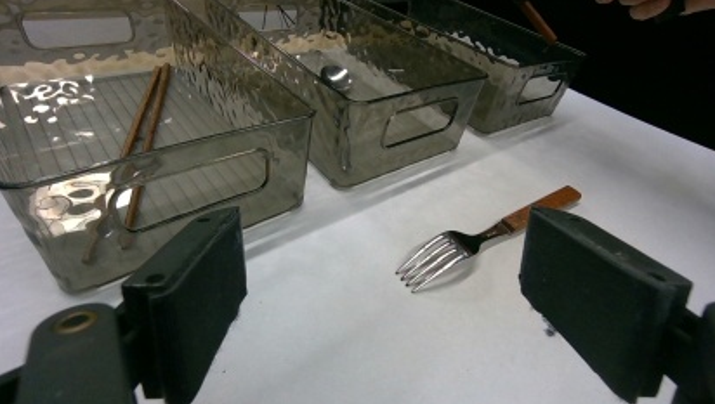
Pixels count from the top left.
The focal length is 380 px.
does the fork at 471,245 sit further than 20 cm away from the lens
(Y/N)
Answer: Y
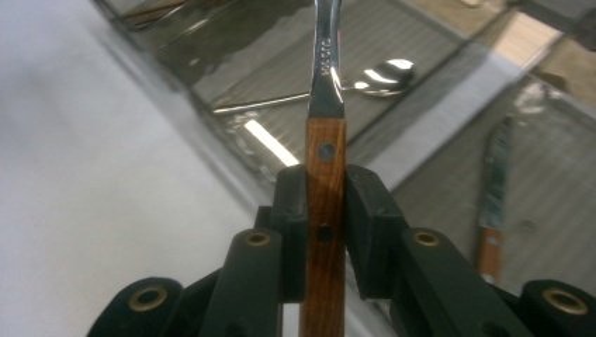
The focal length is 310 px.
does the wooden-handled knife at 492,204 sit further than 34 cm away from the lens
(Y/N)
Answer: N
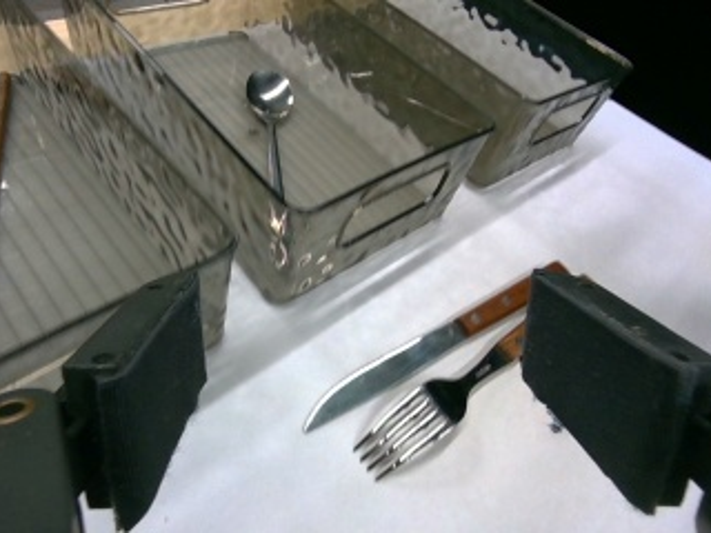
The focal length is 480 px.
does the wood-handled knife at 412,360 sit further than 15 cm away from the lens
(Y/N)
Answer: Y
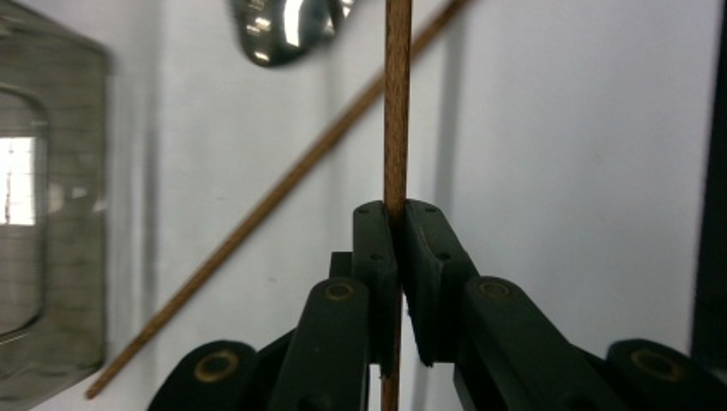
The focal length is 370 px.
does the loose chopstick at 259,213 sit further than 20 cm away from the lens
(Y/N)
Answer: N
